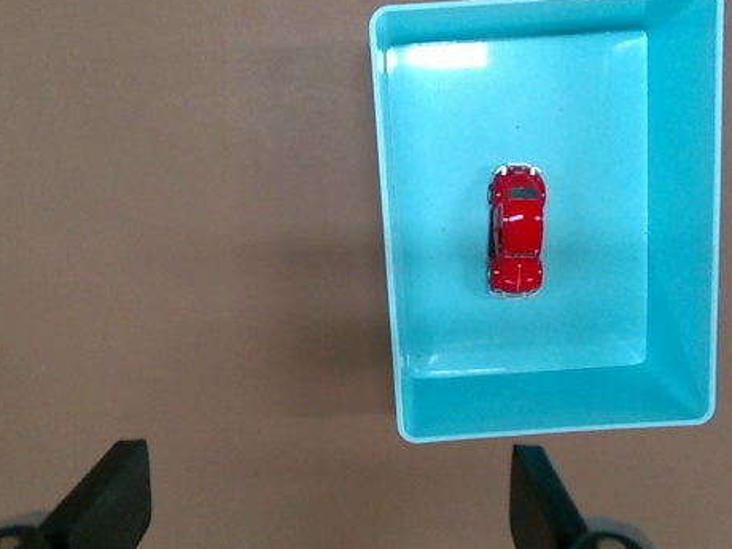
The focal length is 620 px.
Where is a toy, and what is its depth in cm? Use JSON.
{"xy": [519, 186], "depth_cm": 50.6}
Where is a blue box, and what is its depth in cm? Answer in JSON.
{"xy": [586, 86], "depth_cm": 52.2}
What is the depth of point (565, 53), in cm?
51.7
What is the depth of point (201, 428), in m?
0.57
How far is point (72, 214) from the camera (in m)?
0.54
